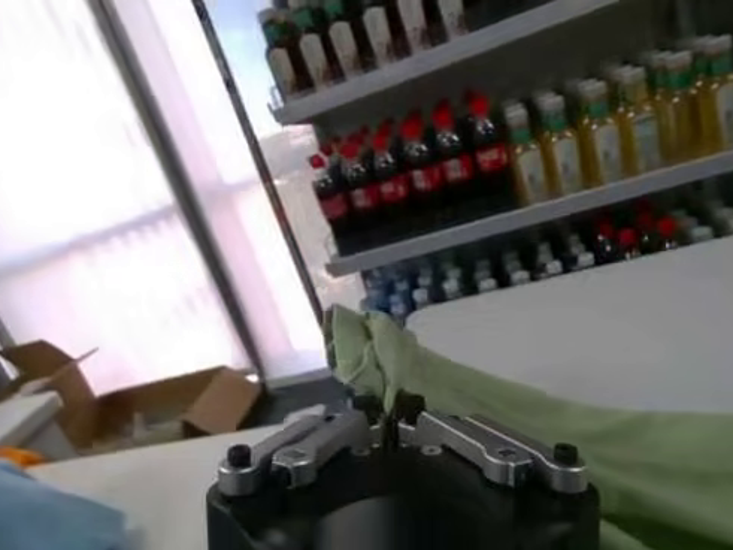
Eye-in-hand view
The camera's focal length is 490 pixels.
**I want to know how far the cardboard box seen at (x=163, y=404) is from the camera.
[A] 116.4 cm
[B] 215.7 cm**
[B] 215.7 cm

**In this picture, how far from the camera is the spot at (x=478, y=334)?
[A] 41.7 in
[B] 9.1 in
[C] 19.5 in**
[C] 19.5 in

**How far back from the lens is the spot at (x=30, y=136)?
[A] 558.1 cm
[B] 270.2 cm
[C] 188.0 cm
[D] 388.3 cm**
[C] 188.0 cm

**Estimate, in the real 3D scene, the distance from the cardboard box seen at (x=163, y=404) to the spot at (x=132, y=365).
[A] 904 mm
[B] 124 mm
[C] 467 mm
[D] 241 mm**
[D] 241 mm

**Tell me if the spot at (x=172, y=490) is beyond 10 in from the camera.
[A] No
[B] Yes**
[B] Yes

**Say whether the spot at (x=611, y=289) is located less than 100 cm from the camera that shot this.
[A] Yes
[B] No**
[A] Yes

